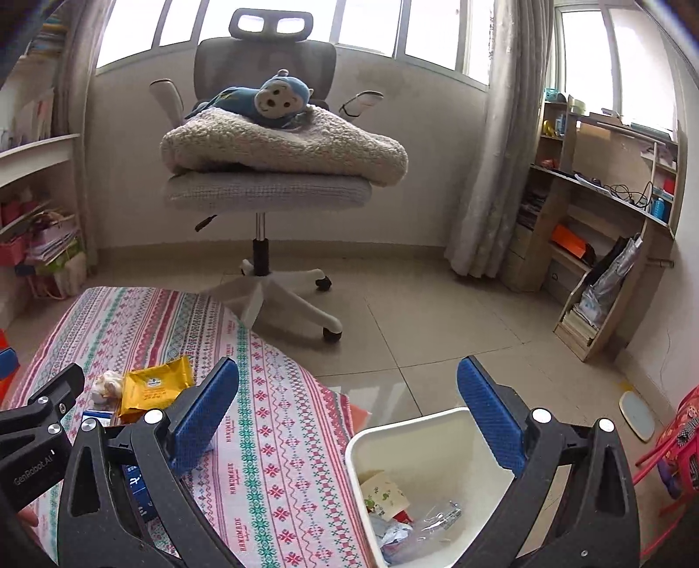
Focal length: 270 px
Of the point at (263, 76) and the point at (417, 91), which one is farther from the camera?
The point at (417, 91).
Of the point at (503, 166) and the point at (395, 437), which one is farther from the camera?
The point at (503, 166).
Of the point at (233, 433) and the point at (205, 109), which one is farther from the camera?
The point at (205, 109).
